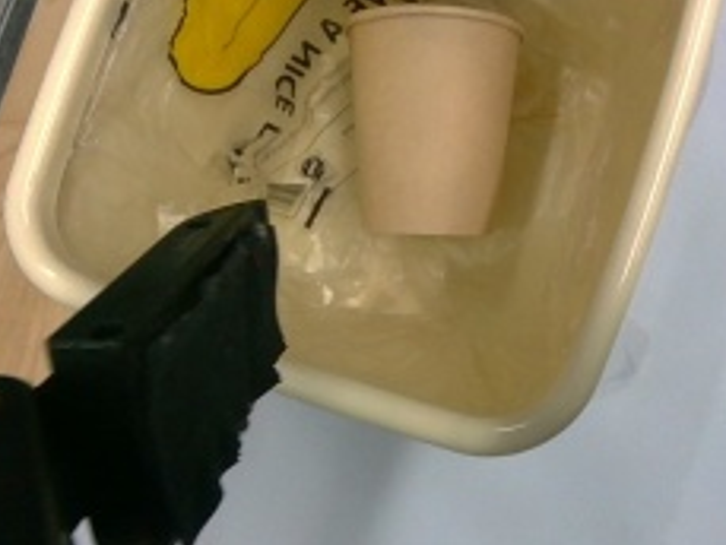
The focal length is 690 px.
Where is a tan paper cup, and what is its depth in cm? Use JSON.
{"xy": [432, 118], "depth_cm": 25.4}
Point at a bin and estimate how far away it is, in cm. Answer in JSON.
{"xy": [622, 236], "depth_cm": 16.5}
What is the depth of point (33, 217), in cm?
17.5
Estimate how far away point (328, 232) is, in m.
0.32
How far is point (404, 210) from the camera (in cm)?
26.0
